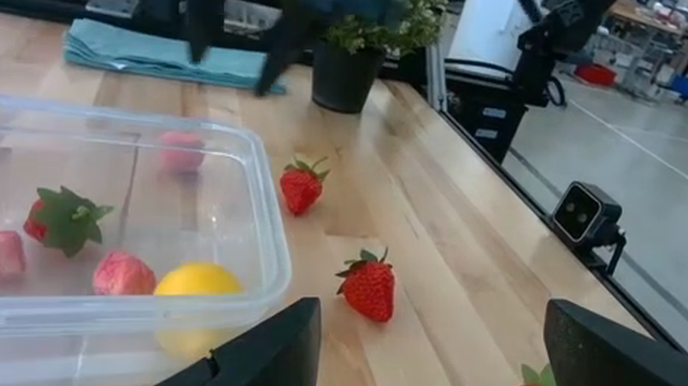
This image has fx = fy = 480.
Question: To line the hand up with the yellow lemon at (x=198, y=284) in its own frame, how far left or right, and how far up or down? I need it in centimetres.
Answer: Left 10.3 cm, down 4.3 cm.

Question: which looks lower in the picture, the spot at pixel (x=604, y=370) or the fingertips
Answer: The spot at pixel (x=604, y=370).

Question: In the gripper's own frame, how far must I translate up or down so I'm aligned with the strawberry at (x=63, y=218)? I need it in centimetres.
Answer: Down 2.6 cm.

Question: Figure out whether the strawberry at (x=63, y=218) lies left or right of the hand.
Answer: Left.

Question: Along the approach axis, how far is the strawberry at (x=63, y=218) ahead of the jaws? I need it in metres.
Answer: 0.154 m.

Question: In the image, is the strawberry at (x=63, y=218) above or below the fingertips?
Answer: Above.

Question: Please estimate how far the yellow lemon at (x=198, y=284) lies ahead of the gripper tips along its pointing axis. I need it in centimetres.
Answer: 10.6 cm.

